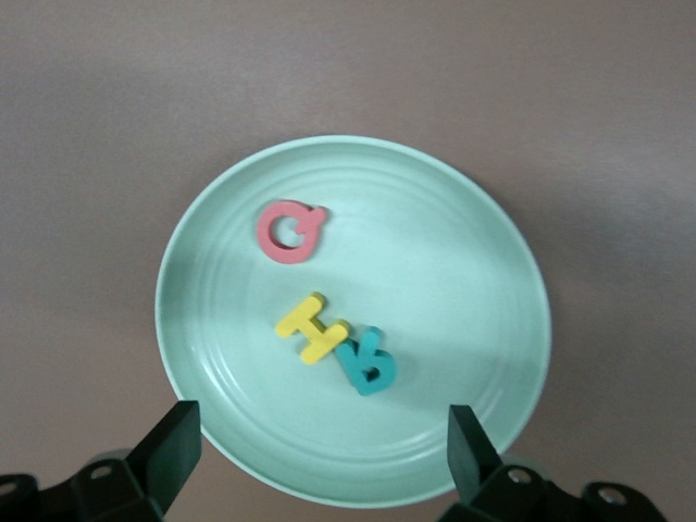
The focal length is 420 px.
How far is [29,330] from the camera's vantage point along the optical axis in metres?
0.267

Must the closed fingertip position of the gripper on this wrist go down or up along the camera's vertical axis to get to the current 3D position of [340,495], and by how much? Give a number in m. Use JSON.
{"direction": "down", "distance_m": 0.068}

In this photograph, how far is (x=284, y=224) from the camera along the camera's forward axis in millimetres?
221

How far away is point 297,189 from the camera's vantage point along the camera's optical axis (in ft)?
0.697

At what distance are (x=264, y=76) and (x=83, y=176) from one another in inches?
4.73

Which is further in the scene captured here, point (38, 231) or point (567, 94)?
point (38, 231)

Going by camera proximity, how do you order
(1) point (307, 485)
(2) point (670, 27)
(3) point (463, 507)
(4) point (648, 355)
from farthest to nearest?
(1) point (307, 485), (4) point (648, 355), (2) point (670, 27), (3) point (463, 507)

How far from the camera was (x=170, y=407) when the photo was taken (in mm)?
267

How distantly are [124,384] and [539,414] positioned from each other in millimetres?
253

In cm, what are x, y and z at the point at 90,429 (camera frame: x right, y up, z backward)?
(-17.5, -11.0, -28.1)

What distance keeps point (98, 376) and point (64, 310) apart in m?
0.047

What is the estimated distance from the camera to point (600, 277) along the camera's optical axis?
212 millimetres

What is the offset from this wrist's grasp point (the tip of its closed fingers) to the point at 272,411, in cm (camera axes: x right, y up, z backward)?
(-3.6, -2.4, -8.3)

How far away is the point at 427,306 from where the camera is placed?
0.723 feet

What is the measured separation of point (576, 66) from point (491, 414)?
173 millimetres

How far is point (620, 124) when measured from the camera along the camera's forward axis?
0.194 m

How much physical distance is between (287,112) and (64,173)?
13.5 centimetres

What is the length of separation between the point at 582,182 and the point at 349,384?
15.9cm

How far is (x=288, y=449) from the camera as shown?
0.246m

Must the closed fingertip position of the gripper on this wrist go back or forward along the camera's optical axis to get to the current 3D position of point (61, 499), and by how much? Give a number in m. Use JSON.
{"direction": "back", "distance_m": 0.064}

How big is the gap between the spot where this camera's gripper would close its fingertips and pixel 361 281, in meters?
0.081

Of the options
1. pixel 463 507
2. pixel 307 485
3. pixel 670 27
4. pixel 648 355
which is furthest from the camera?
pixel 307 485

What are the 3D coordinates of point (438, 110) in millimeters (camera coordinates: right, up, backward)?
(42, 75, -203)

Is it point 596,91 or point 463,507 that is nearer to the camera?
point 463,507

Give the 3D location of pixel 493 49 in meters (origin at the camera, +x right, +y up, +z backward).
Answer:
(0.066, 0.100, -0.193)

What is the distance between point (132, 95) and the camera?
22.1cm

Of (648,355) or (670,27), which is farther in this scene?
(648,355)
